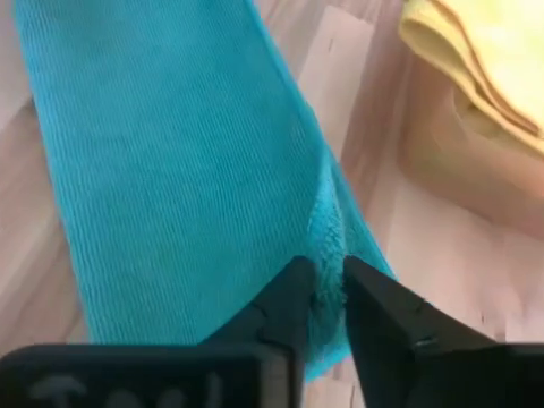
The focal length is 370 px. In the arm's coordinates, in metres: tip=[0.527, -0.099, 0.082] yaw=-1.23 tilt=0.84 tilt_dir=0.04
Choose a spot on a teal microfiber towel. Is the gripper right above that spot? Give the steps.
Teal microfiber towel: at (201, 187)
Where the gripper would land: (253, 313)
Offset right in the image ≈ -0.034 m
Offset up in the image ≈ 0.058 m
Image right, in the arm's axes = (cos(yaw), sin(yaw)) = (cos(-1.23), sin(-1.23)) = (0.334, -0.942)
Image up, in the arm's axes = (-sin(yaw), cos(yaw)) = (0.942, 0.334)
Move = offset right × image right + offset up × image up = -0.034 × (0.334, -0.942) + 0.058 × (0.942, 0.334) = (0.043, 0.051) m
Goal = tip + move = (0.527, -0.099) + (0.043, 0.051) = (0.570, -0.048) m
Distance to move = √(0.043² + 0.051²) = 0.067 m
Lined up (within 0.02 m)? 0.067 ≥ 0.02, so no
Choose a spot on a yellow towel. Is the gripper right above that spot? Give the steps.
Yellow towel: at (516, 49)
Where the gripper would land: (253, 313)
Offset right in the image ≈ 0.132 m
Offset up in the image ≈ 0.146 m
Image right, in the arm's axes = (cos(yaw), sin(yaw)) = (cos(-1.23), sin(-1.23)) = (0.334, -0.942)
Image up, in the arm's axes = (-sin(yaw), cos(yaw)) = (0.942, 0.334)
Move = offset right × image right + offset up × image up = 0.132 × (0.334, -0.942) + 0.146 × (0.942, 0.334) = (0.182, -0.076) m
Goal = tip + move = (0.527, -0.099) + (0.182, -0.076) = (0.709, -0.175) m
Distance to move = √(0.182² + (-0.076)²) = 0.197 m
Lined up (within 0.02 m)? 0.197 ≥ 0.02, so no
